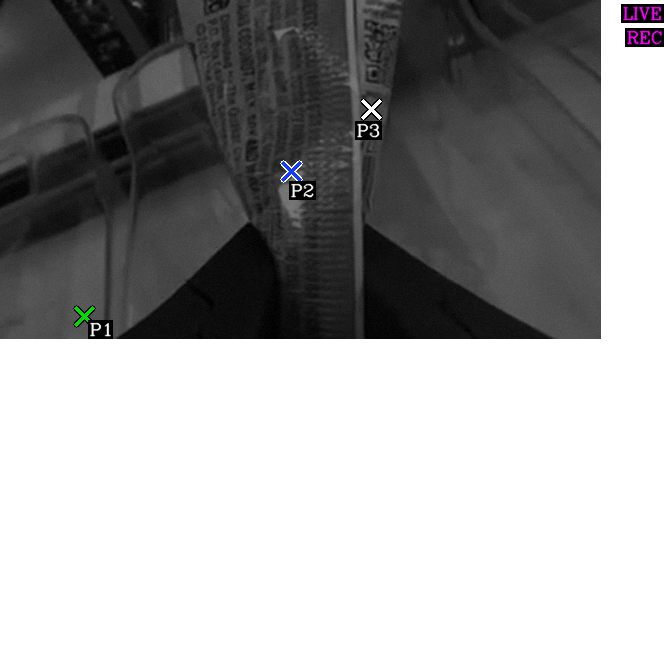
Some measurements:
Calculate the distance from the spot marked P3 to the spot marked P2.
0.6 inches
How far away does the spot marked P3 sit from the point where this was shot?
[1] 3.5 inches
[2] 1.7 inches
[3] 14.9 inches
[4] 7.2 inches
1
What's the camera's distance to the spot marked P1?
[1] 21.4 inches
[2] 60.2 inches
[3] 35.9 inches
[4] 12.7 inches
4
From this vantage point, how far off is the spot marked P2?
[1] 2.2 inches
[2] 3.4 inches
2
